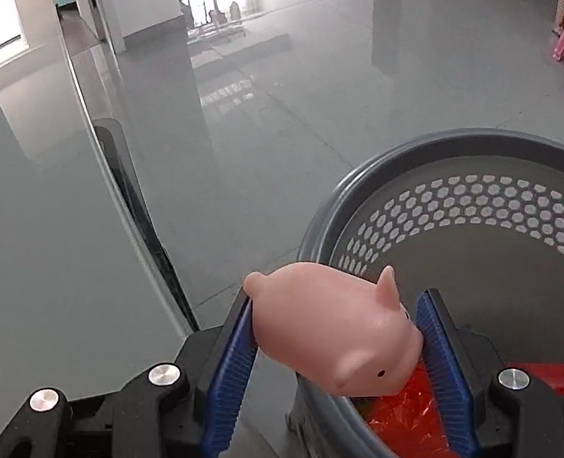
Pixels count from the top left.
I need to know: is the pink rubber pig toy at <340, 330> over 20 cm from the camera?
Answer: No.
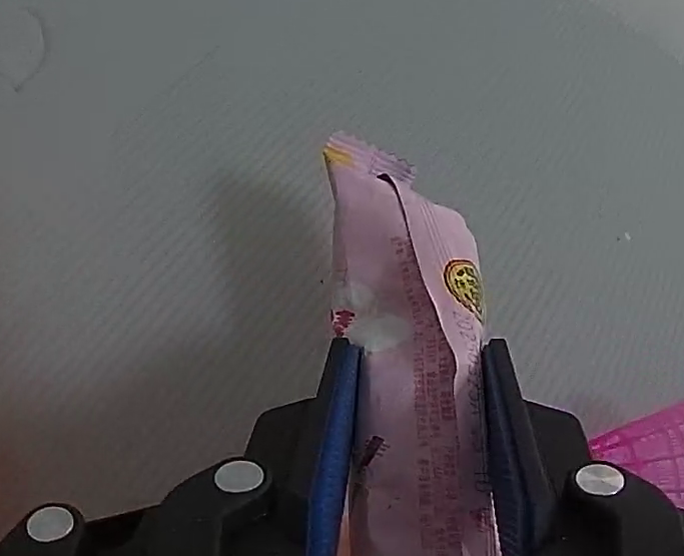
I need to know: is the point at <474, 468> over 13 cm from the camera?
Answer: No.
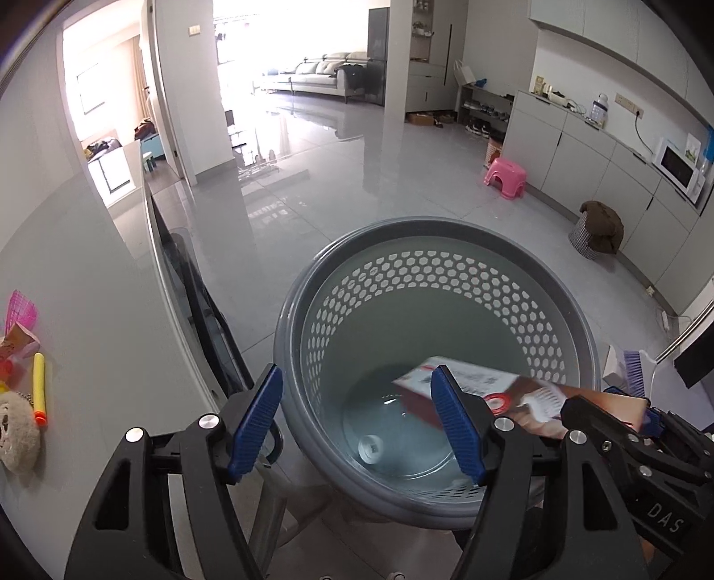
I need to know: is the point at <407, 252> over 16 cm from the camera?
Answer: Yes.
